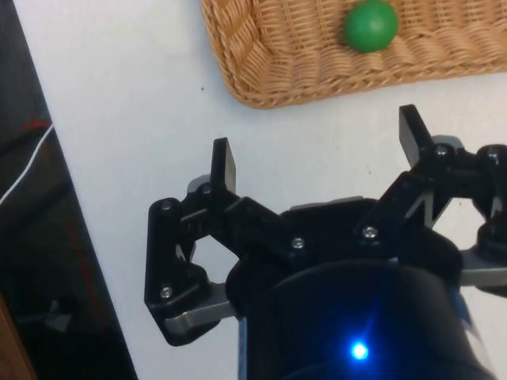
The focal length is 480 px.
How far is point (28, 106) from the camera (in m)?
1.45
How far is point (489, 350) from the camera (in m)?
0.57
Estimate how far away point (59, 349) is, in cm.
180.4
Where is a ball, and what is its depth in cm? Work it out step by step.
Position in the image: (371, 24)
Opposite edges: (343, 26), (398, 26)
Apparent size = 398 - 343 = 55 px
Actual size ≈ 4.4 cm
Distance from the camera = focal length × actual size / apparent size = 480 × 4.4 / 55 = 38.4 cm
